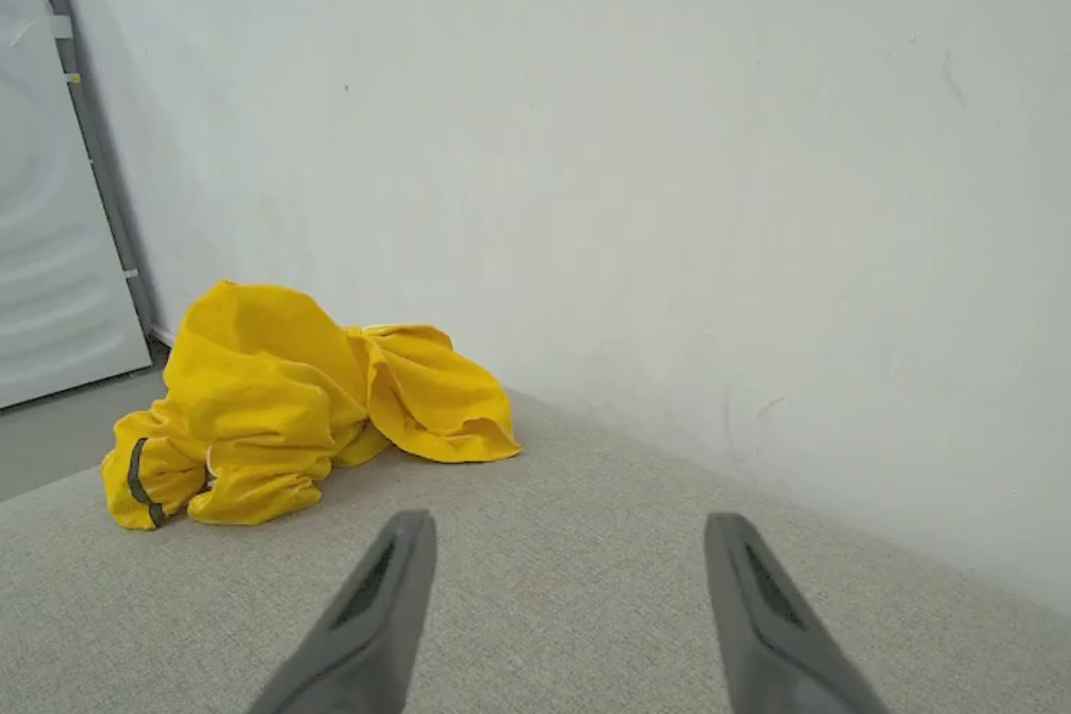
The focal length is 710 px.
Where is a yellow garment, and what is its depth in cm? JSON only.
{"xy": [297, 391], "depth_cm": 37.4}
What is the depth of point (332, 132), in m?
0.826
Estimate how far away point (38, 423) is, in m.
1.343
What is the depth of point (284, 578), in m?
0.337
